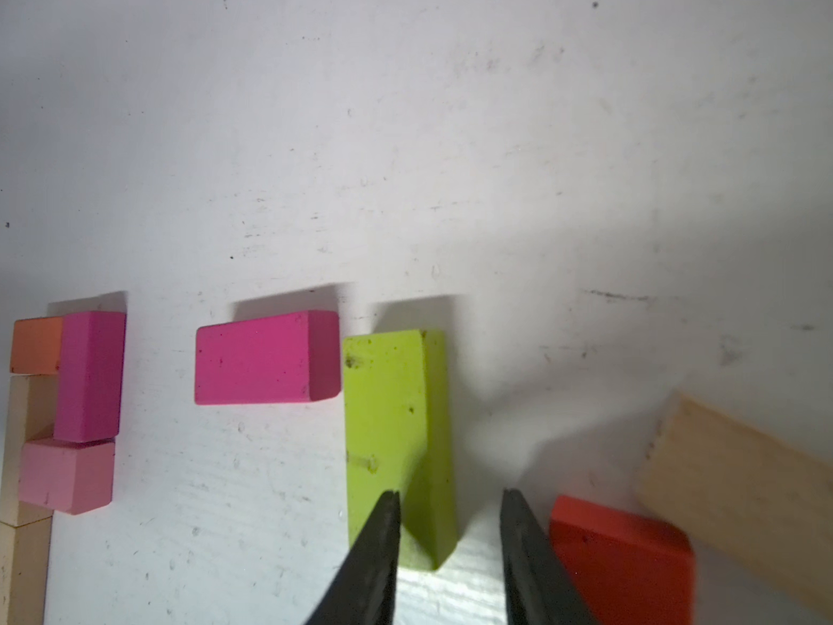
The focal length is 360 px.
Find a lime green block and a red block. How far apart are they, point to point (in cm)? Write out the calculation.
Lime green block: pixel (394, 365), depth ≈ 10.5 cm
Red block: pixel (625, 554), depth ≈ 7.9 cm
Difference across the image ≈ 6.5 cm
Depth difference = 10.5 − 7.9 = 2.6 cm
Distance = √(difference across the image² + depth difference²) = √(6.5² + 2.6²) = 7.0 cm
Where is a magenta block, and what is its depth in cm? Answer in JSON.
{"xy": [269, 360], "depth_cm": 12.5}
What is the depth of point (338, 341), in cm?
13.1
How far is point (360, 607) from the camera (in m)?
0.061
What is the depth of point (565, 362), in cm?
10.1
